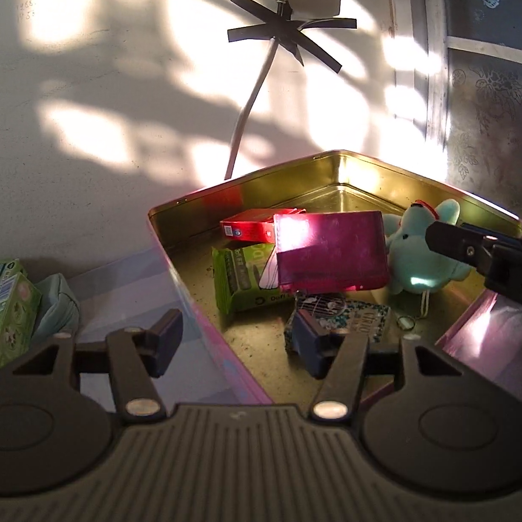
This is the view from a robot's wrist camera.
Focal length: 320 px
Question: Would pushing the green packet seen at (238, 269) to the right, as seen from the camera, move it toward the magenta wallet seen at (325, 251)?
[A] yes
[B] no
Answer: [A]

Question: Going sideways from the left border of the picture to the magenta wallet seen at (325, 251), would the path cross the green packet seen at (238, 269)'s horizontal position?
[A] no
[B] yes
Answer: [B]

